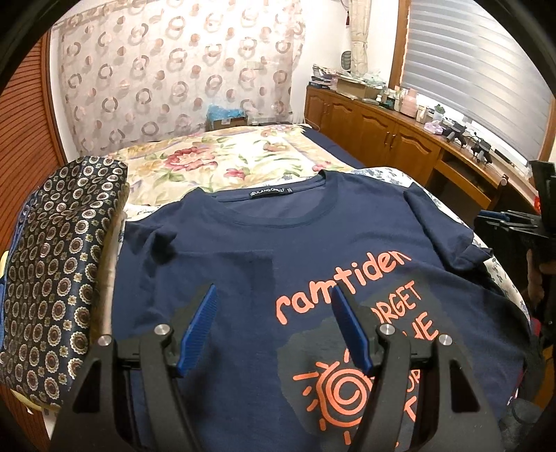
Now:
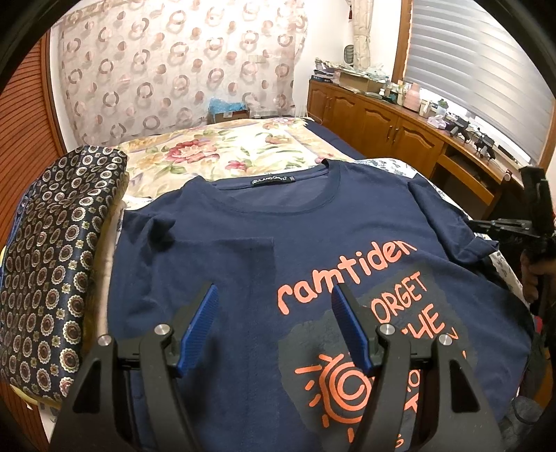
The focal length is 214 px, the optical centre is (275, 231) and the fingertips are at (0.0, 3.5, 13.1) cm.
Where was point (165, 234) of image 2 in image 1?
[168, 246]
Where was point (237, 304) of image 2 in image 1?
[238, 313]
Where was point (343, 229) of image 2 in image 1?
[340, 240]
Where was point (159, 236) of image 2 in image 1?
[161, 248]
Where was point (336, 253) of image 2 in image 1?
[333, 265]
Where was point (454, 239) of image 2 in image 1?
[450, 246]
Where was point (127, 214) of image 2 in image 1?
[128, 225]
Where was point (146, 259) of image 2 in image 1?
[149, 271]
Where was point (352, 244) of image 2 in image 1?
[349, 255]
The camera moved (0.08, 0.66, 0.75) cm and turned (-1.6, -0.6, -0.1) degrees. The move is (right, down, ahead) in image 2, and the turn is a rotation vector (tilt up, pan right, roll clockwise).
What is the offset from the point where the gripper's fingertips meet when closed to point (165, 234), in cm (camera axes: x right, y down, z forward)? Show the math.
Match in image 1: (168, 246)
Lens distortion: small
Corrected for the turn = (168, 246) rotated by (1.6, 0.6, 0.1) degrees = (171, 240)
Parallax in x = 171 - 165 = 6 px, too small to triangulate
Estimated depth ≈ 19.9 cm
Right of the camera ≈ -11.3 cm
Down from the camera ≈ 0.4 cm
Offset = (right, down, depth) - fingertips = (-11.3, 0.4, 19.9) - (0.0, 3.5, 13.1) = (-11.3, -3.1, 6.8) cm
Between the fingers? no
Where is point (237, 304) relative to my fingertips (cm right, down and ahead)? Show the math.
Match in image 1: (238, 313)
Lens distortion: small
Corrected for the turn = (238, 313) rotated by (1.6, 0.6, 0.1) degrees = (241, 306)
Parallax in x = 241 - 237 = 4 px, too small to triangulate
Estimated depth ≈ 15.5 cm
Right of the camera ≈ -2.9 cm
Down from the camera ≈ 5.6 cm
Offset = (right, down, depth) - fingertips = (-2.9, 5.6, 15.5) - (0.0, 3.5, 13.1) = (-2.9, 2.1, 2.4) cm
Between the fingers? no
